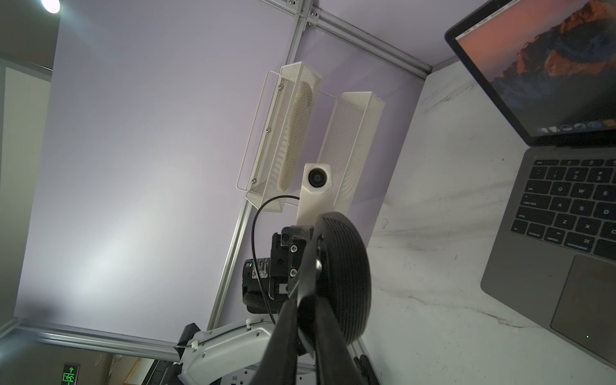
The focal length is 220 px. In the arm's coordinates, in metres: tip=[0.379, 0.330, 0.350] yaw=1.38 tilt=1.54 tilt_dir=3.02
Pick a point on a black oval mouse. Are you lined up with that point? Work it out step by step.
Black oval mouse: at (347, 276)
Where the gripper would land if lowered vertically: (354, 324)
Error right in the image ≈ 0.014 m, after correcting for the viewing angle (in raw pixels, the point is left of the landing spot)
Error up in the image ≈ 0.010 m
Image right, in the arm's axes = (cos(yaw), sin(yaw)) = (cos(1.38), sin(1.38)) = (0.190, 0.982)
Image up, in the arm's axes = (-sin(yaw), cos(yaw)) = (-0.982, 0.190)
Move = error right × image right + error up × image up = 0.014 × (0.190, 0.982) + 0.010 × (-0.982, 0.190) = (-0.007, 0.016) m
New position = tip + move = (0.379, 0.330) + (-0.007, 0.016) = (0.372, 0.346) m
Distance to move = √((-0.007)² + 0.016²) = 0.017 m
Lined up (within 0.02 m)? 0.017 < 0.02, so yes
